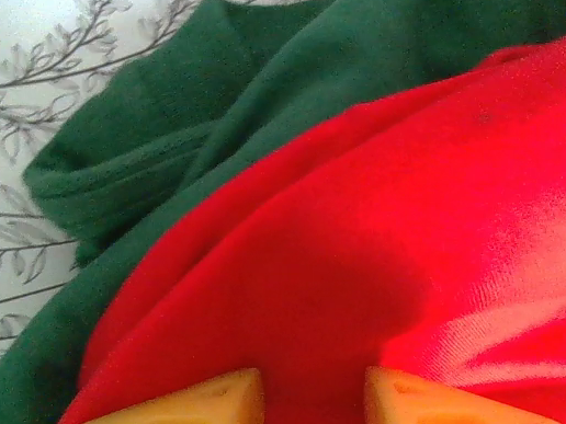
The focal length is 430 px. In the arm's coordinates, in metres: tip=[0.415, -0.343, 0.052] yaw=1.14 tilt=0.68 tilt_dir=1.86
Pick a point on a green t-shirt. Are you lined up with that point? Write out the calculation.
Green t-shirt: pixel (168, 130)
Going straight down, the gripper lands at: (311, 385)
Gap right in the picture ≈ -0.024 m
Gap up in the picture ≈ 0.058 m
Picture right, in the arm's axes = (cos(yaw), sin(yaw)) = (cos(1.14), sin(1.14)) = (0.418, 0.909)
Picture up, in the arm's axes = (-sin(yaw), cos(yaw)) = (-0.909, 0.418)
Move = gap right · picture right + gap up · picture up = -0.024 · (0.418, 0.909) + 0.058 · (-0.909, 0.418) = (-0.063, 0.002) m
New position = tip + move = (0.415, -0.343) + (-0.063, 0.002) = (0.352, -0.341) m
Length of the move = √((-0.063)² + 0.002²) = 0.063 m
Lined up (within 0.02 m)? 0.063 ≥ 0.02, so no
